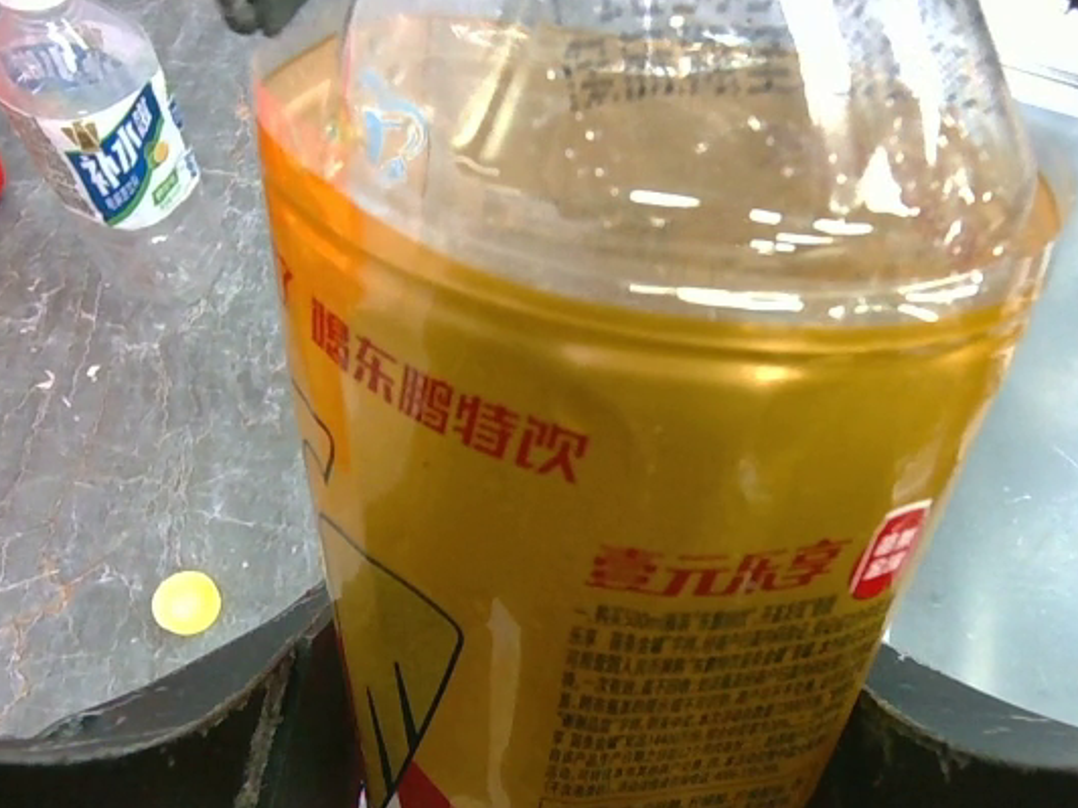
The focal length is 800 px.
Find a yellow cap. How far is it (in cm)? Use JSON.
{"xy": [187, 604], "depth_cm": 40.0}
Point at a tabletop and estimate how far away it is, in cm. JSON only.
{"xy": [55, 448], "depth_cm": 43.3}
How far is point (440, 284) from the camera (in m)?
0.05
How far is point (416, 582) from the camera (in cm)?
6.8
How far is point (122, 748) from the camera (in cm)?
6.4
